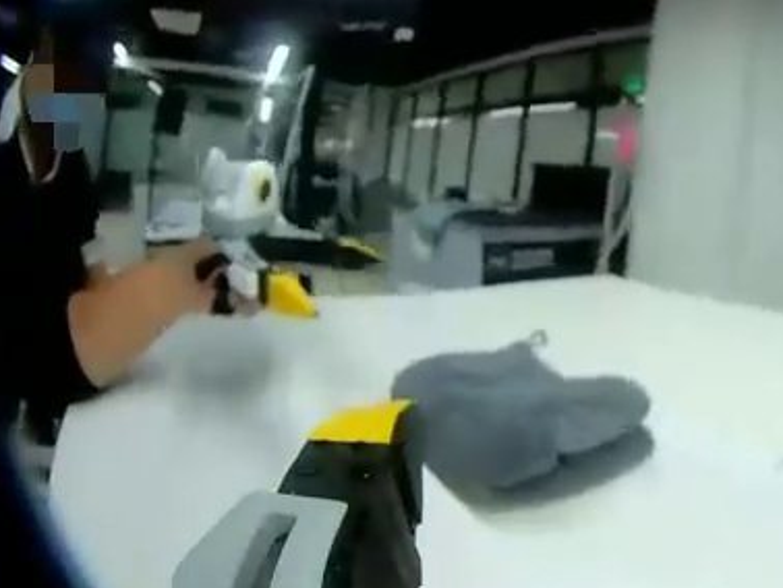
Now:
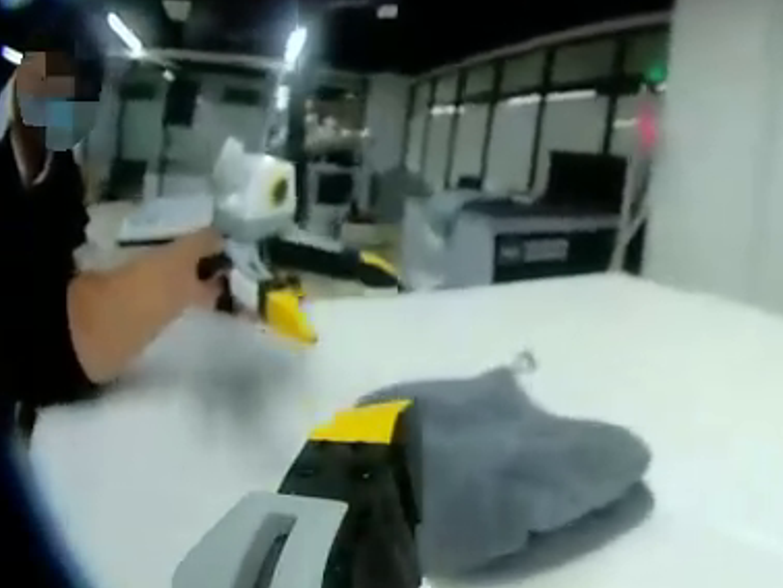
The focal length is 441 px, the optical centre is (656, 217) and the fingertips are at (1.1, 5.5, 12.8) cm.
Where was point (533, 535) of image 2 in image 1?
[561, 458]
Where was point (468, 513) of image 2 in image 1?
[510, 440]
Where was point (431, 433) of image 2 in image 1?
[464, 388]
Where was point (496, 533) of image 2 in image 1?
[533, 454]
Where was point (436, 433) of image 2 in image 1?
[468, 387]
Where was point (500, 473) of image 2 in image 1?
[534, 408]
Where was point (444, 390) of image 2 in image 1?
[468, 359]
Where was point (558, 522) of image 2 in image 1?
[583, 447]
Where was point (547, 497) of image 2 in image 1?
[573, 426]
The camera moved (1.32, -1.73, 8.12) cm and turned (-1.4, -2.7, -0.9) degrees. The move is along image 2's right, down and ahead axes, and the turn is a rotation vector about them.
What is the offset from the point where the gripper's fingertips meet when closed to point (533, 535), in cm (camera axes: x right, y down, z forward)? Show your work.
Match in image 1: (561, 458)
Lens distortion: too large to triangulate
Depth by eye ~ 22.9 cm
Right of the camera ~ -8.2 cm
Down from the camera ~ 21.3 cm
From the fingertips = (right, down, depth) - fingertips = (-8.2, 21.3, 22.9) - (1.1, 5.5, 12.8) = (-9.3, 15.8, 10.1) cm
Would the fingertips close on that exact spot? no
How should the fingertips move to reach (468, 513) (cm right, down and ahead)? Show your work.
Match in image 1: (510, 440)
Lens distortion: too large to triangulate
Depth by eye ~ 17.8 cm
Right of the camera ~ -9.9 cm
Down from the camera ~ 15.7 cm
From the fingertips = (right, down, depth) - fingertips = (-9.9, 15.7, 17.8) - (1.1, 5.5, 12.8) = (-11.0, 10.2, 5.0) cm
Would the fingertips close on that exact spot? no
